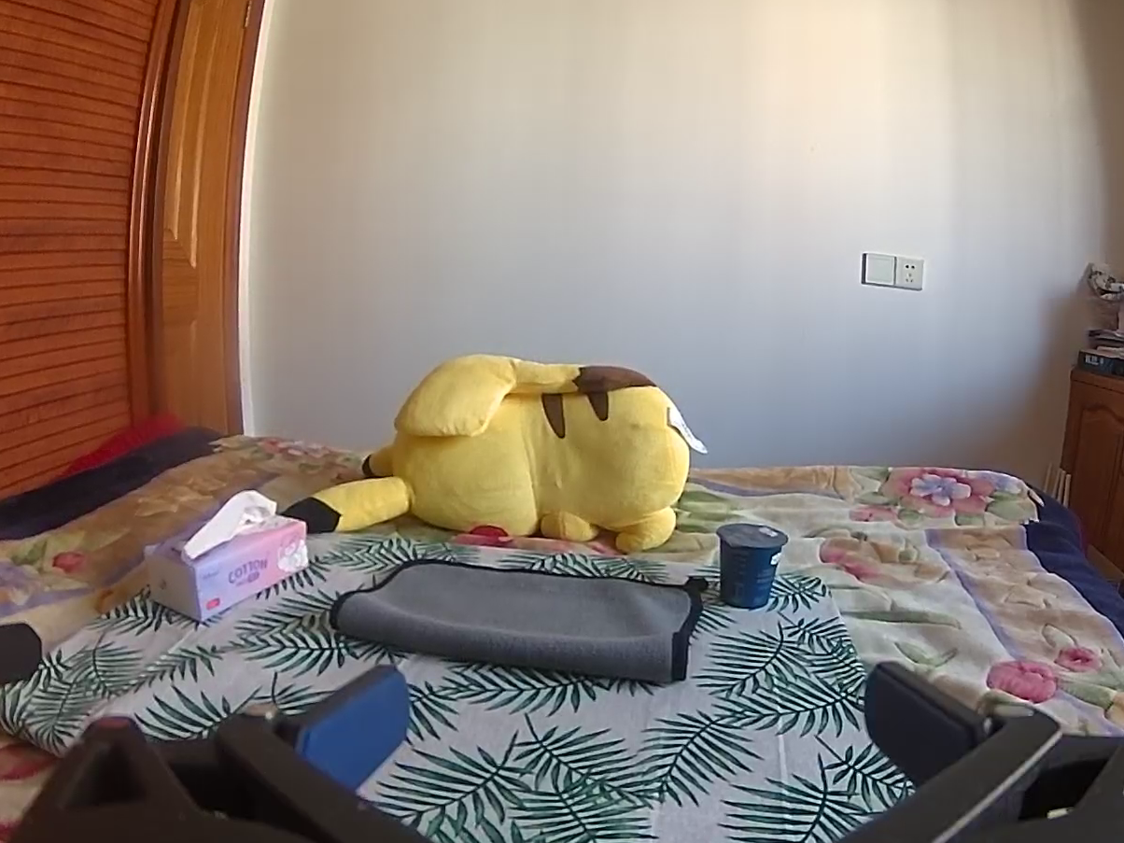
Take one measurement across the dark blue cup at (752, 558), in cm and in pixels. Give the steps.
True size ≈ 7.9 cm
Edges: (752, 524), (752, 609)
Size in pixels = 609 - 524 = 85 px
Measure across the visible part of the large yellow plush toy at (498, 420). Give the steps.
True size ≈ 21.0 cm
Edges: (492, 526), (503, 357)
Size in pixels = √((503 - 492)² + (526 - 357)²) = 169 px
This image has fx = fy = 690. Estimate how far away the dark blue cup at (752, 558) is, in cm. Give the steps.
Depth = focal length × true size / size in pixels = 690 × 7.9 / 85 = 64.1 cm
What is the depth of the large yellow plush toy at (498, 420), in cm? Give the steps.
Depth = focal length × true size / size in pixels = 690 × 21.0 / 169 = 85.7 cm
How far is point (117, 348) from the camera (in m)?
0.837
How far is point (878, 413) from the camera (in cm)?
175.1
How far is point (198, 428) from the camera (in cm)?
101.4
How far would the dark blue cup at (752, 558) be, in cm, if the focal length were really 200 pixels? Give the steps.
Depth = focal length × true size / size in pixels = 200 × 7.9 / 85 = 18.6 cm
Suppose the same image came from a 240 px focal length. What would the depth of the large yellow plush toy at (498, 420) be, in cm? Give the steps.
Depth = focal length × true size / size in pixels = 240 × 21.0 / 169 = 29.8 cm
